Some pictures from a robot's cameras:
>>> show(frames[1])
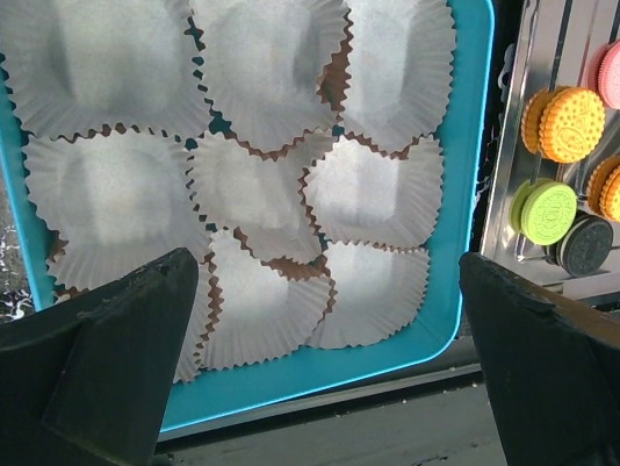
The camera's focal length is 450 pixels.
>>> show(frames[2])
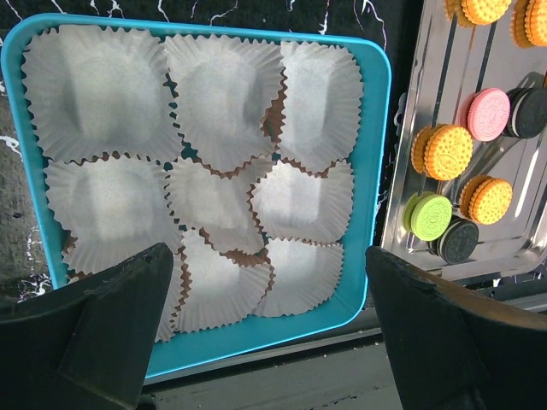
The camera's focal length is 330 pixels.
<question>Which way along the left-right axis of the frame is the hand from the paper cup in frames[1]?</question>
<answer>right</answer>
